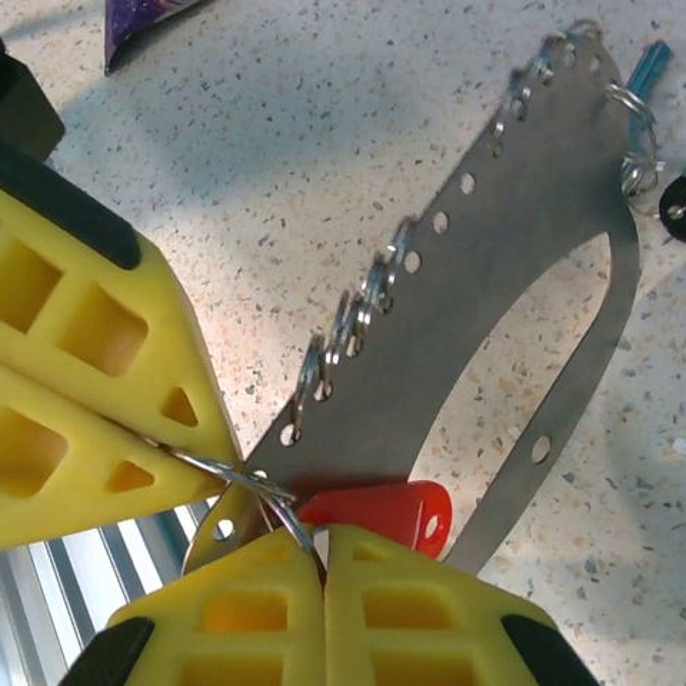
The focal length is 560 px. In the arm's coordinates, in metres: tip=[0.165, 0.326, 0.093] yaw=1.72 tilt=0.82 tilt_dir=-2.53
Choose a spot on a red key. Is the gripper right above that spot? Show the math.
Red key: at (409, 513)
Where the gripper would land: (445, 529)
Error right in the picture: about 0.005 m, after correcting for the viewing angle (in raw pixels, the point is left of the landing spot)
Error up in the picture: about 0.006 m
Picture right, in the arm's axes = (cos(yaw), sin(yaw)) = (cos(1.72), sin(1.72)) = (-0.149, 0.989)
Picture up, in the arm's axes = (-sin(yaw), cos(yaw)) = (-0.989, -0.149)
Move = error right * picture right + error up * picture up = 0.005 * (-0.149, 0.989) + 0.006 * (-0.989, -0.149) = (-0.007, 0.004) m
Goal = tip + move = (0.165, 0.326) + (-0.007, 0.004) = (0.158, 0.330) m
Distance to move = sqrt((-0.007)^2 + 0.004^2) = 0.008 m
Lined up (within 0.02 m)? 0.008 < 0.02, so yes
